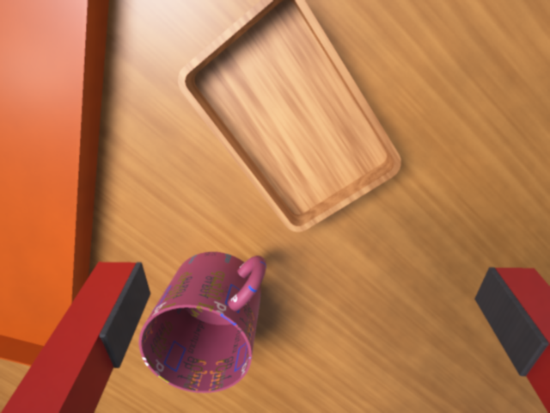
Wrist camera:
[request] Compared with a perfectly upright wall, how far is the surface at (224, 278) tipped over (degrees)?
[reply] 1°
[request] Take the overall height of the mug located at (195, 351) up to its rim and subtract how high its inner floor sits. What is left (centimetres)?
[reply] 7 centimeters
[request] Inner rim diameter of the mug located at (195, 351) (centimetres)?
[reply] 8 centimeters
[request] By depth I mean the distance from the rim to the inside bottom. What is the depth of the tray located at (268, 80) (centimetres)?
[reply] 2 centimeters
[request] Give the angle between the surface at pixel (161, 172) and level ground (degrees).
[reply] 0°
